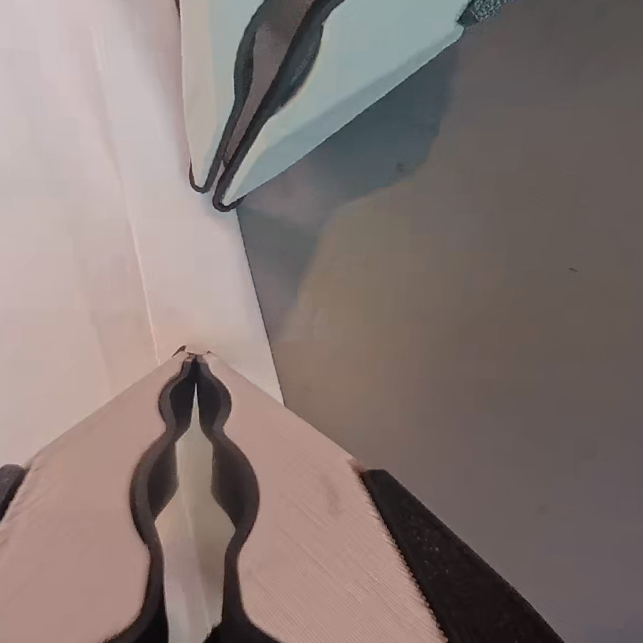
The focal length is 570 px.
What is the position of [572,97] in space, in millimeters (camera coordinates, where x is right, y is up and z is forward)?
(66, 59, 195)

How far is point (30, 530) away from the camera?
73 millimetres

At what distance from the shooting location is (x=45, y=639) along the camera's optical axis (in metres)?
0.058

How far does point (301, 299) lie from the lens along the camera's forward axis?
6.40 inches

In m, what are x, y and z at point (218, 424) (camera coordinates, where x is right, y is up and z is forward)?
(-0.022, -0.022, 0.112)

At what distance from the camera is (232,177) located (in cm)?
14.9

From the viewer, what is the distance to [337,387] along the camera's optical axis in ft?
0.521

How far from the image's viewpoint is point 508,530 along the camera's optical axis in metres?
0.160

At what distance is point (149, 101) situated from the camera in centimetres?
16.6

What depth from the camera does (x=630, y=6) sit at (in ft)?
0.674

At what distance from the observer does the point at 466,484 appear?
161 millimetres
